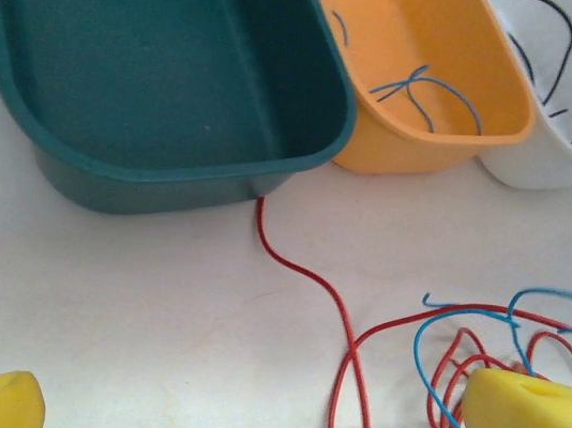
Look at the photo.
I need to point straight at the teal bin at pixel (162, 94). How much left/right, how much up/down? 5.2cm left, 4.0cm up
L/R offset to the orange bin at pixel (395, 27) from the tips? 12.8cm right
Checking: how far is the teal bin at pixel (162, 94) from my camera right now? 24.9cm
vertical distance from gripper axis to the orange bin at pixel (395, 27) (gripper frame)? 7.8cm up
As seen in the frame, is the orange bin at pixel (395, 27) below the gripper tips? no
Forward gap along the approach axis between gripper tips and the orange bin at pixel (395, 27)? 34.2cm
